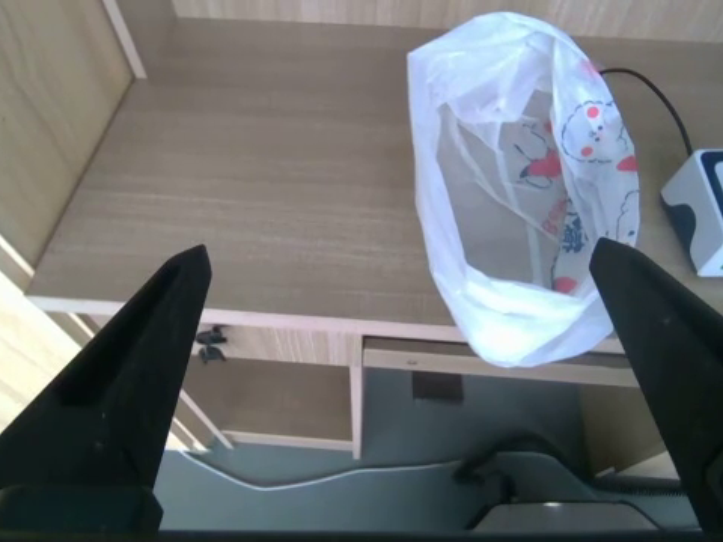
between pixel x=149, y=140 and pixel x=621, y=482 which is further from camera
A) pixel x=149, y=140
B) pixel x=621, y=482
B) pixel x=621, y=482
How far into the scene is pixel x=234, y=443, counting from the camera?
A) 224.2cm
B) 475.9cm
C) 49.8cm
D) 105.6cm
D) 105.6cm
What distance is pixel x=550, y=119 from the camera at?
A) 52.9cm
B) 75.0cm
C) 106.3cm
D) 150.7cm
A) 52.9cm
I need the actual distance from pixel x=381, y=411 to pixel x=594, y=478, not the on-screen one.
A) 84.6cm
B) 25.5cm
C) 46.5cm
C) 46.5cm
